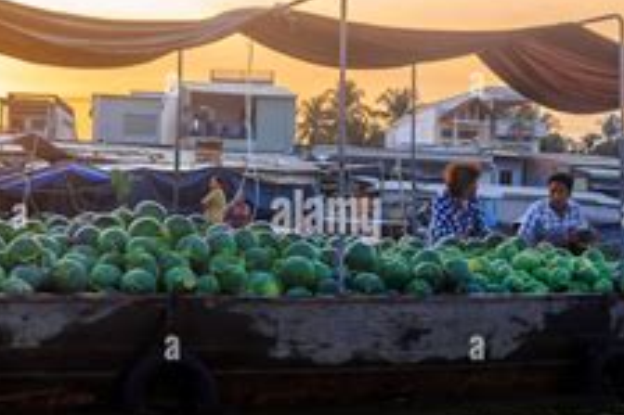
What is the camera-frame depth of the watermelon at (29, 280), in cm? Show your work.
Edges: (7, 278), (47, 278)
True size across the line of sight ~ 29.7 cm
Apparent size = 47 - 7 = 40 px
Focal length ~ 1170 px
Distance = focal length * true size / apparent size = 1170 * 29.7 / 40 = 868.7 cm
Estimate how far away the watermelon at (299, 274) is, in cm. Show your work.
Edges: (278, 272), (316, 272)
True size across the line of sight ~ 30.5 cm
Apparent size = 316 - 278 = 38 px
Distance = focal length * true size / apparent size = 1170 * 30.5 / 38 = 939.1 cm
